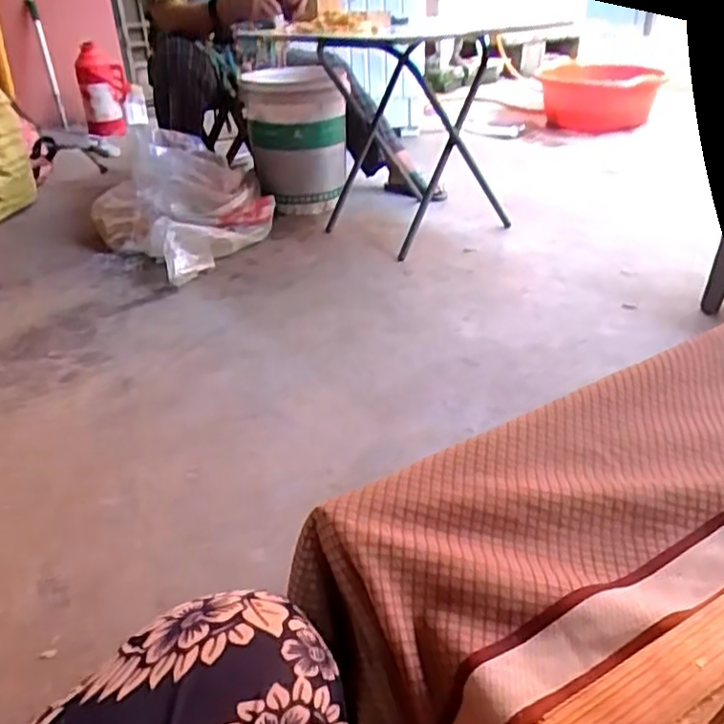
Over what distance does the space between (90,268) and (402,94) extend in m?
1.343

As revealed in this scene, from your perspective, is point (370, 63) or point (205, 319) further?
point (370, 63)

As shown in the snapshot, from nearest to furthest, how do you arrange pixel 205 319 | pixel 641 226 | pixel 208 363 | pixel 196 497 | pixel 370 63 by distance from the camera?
pixel 196 497, pixel 208 363, pixel 205 319, pixel 641 226, pixel 370 63

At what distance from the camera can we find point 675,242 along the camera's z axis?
1.658m

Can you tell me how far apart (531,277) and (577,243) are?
27.1cm

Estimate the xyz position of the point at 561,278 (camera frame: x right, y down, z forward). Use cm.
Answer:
(44.5, -18.7, 151.0)

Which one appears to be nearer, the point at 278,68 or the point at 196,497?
the point at 196,497

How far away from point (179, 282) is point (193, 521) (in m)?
0.806

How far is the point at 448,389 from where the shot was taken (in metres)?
1.074

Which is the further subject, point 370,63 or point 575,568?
point 370,63

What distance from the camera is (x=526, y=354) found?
3.974 feet

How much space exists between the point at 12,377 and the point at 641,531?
47.94 inches

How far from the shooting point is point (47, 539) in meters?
0.861

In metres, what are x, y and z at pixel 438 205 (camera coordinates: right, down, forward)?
(0.219, -0.444, 1.924)

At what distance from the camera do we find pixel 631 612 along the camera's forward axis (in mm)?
303

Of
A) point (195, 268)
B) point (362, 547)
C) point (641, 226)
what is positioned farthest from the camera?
point (641, 226)

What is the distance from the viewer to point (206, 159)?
1.777m

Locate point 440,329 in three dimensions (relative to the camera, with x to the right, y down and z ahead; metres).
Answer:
(0.151, -0.063, 1.298)

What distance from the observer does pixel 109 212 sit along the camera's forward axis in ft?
5.843

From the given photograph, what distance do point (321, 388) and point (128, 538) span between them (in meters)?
0.369

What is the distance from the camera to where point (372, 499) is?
1.134 ft

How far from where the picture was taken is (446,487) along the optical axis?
0.355 metres

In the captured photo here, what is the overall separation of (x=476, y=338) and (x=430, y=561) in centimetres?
97.6
